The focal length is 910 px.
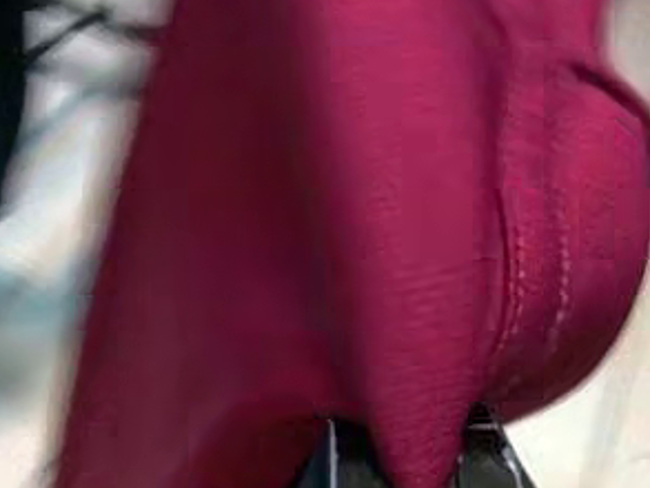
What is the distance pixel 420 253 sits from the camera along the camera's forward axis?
9.0cm

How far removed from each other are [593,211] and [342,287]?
34mm

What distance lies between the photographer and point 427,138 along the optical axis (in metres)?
0.099

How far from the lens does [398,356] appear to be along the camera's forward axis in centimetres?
8.5

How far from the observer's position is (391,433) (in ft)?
0.268

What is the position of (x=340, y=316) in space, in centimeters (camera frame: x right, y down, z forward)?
(0.2, 0.7, 9.3)

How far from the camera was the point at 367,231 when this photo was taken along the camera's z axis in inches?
3.65

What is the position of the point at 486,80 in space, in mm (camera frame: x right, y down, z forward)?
(19, -19, 109)

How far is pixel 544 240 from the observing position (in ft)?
0.320

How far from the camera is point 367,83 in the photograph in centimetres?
10.3

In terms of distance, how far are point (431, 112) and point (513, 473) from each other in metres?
0.041

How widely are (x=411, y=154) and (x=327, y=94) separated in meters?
0.014

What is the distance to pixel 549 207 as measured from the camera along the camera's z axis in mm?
101

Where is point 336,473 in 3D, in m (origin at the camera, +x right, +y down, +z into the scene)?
(0.001, 0.021, 0.081)

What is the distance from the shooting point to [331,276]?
3.77 inches
